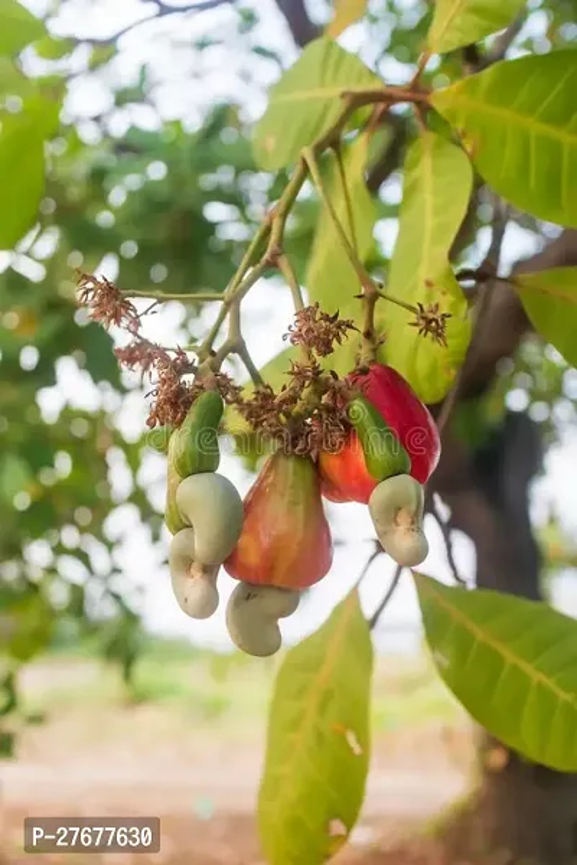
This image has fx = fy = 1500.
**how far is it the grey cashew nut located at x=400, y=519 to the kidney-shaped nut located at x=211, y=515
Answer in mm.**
67

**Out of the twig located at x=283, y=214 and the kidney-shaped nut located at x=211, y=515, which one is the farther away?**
twig

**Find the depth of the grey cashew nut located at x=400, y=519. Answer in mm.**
534

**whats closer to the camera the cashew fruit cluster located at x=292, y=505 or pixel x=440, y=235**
cashew fruit cluster located at x=292, y=505

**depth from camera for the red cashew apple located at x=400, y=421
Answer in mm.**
594

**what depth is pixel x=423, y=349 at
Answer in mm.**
720

